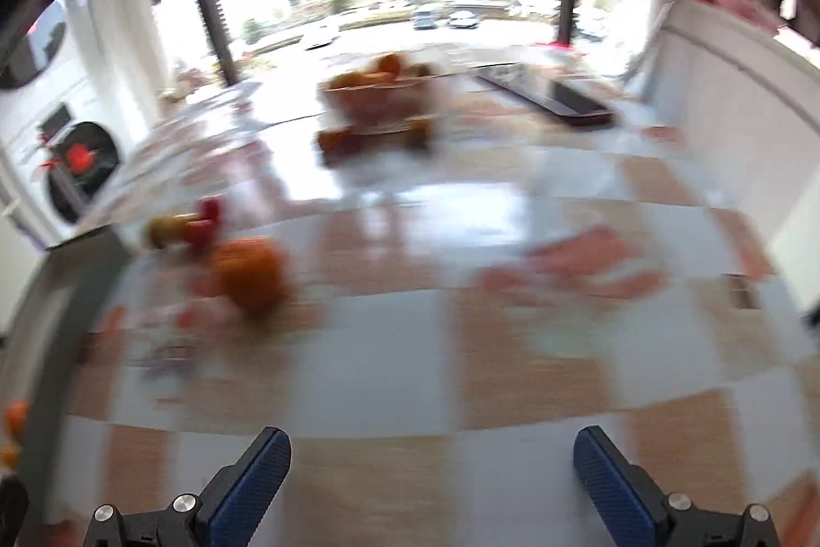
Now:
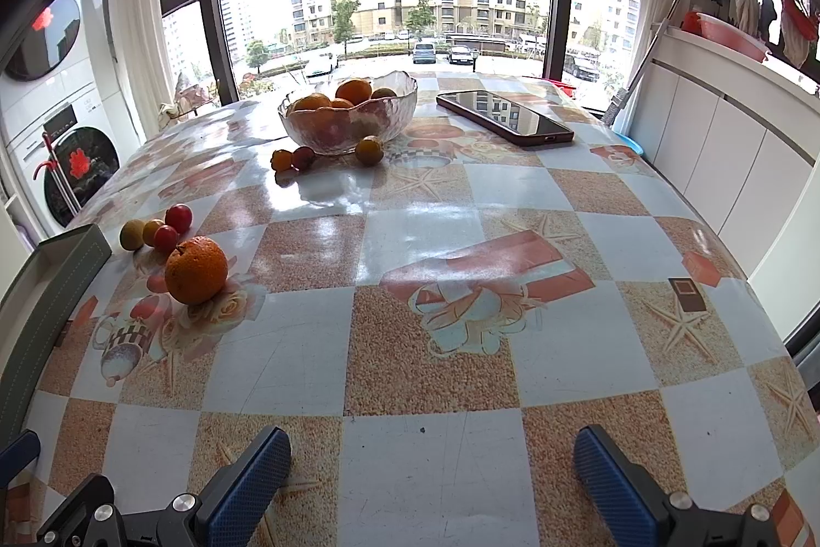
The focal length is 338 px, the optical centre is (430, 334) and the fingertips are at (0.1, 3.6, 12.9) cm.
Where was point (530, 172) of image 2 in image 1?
[584, 156]
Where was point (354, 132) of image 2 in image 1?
[397, 110]
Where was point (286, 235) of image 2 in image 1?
[345, 227]
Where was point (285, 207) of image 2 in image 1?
[334, 194]
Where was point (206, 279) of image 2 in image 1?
[267, 282]
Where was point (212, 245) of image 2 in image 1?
[270, 243]
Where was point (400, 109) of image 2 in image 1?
[444, 86]
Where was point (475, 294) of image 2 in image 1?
[559, 295]
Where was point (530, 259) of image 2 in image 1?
[604, 256]
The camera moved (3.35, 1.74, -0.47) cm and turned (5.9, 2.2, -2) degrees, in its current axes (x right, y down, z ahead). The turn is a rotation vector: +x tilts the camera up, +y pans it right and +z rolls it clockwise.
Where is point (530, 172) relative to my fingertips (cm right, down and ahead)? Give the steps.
In image 1: (584, 156)
Lens distortion: too large to triangulate
Estimated depth ≈ 22.4 cm
Right of the camera ≈ 7.5 cm
Down from the camera ≈ -12.2 cm
From the fingertips = (right, down, depth) − fingertips = (7.5, -12.2, 22.4) − (0.1, 3.6, 12.9) = (7.4, -15.8, 9.5) cm
Between the fingers? no
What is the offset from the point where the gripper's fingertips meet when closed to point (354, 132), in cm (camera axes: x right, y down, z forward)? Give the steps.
In image 1: (397, 110)
Lens distortion: too large to triangulate
Estimated depth ≈ 22.2 cm
Right of the camera ≈ -5.9 cm
Down from the camera ≈ -15.6 cm
From the fingertips = (right, down, depth) − fingertips = (-5.9, -15.6, 22.2) − (0.1, 3.6, 12.9) = (-6.0, -19.2, 9.3) cm
Between the fingers? no
